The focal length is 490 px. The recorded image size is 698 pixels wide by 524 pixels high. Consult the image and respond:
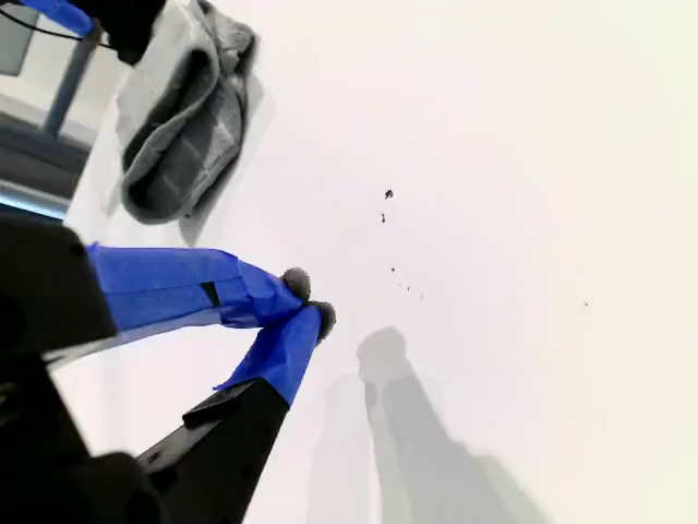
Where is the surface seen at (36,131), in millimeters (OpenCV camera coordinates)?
(-945, -387, 1475)

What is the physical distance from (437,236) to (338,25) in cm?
12.2

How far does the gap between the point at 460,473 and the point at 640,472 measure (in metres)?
0.041

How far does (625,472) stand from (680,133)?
0.069 metres

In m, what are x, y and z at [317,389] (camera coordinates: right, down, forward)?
(-0.012, 0.043, 0.166)

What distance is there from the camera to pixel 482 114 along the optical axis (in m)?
0.143

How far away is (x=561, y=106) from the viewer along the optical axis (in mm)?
125

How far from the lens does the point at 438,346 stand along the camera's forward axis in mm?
136

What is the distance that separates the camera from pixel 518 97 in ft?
0.443

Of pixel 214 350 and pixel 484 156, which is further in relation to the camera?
pixel 214 350

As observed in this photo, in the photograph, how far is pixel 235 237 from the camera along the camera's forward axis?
0.240 metres

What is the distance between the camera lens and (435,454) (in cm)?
12.8

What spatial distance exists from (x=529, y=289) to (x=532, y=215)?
0.062ft

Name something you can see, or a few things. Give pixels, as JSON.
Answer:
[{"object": "towel", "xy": [179, 110]}]

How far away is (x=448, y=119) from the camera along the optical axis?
15.1 centimetres

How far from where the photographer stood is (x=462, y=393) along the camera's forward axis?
0.126 m

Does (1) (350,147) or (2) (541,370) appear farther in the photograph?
(1) (350,147)

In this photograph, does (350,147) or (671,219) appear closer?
(671,219)
